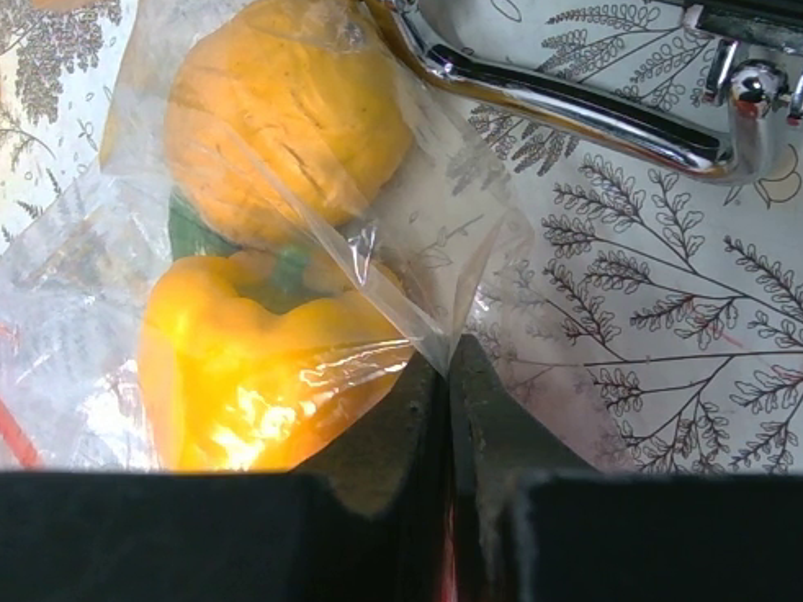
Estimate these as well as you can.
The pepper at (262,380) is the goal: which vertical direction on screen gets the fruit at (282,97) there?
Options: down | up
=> down
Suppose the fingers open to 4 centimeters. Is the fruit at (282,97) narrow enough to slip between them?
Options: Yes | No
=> No
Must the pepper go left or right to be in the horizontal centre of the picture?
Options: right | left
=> right
